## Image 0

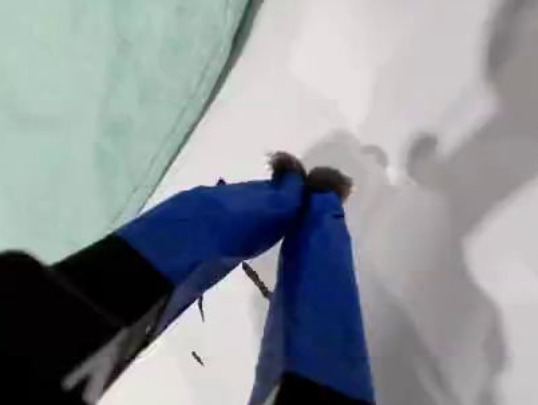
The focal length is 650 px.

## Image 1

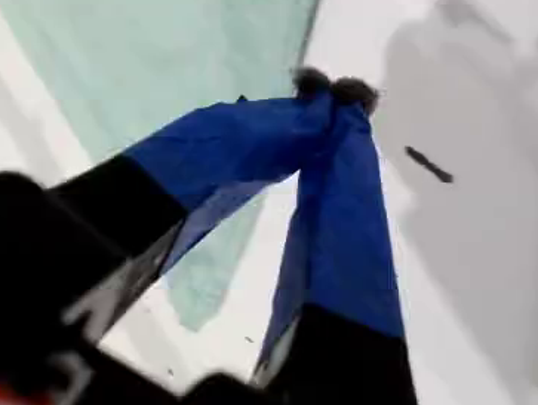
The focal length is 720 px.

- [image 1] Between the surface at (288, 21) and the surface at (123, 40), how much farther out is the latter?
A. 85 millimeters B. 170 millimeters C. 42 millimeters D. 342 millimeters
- A
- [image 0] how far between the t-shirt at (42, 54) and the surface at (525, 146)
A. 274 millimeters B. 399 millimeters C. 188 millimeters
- C
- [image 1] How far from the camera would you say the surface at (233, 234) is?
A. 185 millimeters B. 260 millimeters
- B
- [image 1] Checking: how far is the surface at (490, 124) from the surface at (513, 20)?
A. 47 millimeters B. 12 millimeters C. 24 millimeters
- C
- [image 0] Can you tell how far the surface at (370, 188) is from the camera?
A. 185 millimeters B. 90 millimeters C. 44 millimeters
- A
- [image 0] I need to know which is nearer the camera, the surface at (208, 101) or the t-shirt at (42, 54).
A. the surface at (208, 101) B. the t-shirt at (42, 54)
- A
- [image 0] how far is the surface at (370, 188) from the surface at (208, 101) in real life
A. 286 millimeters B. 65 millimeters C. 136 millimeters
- B
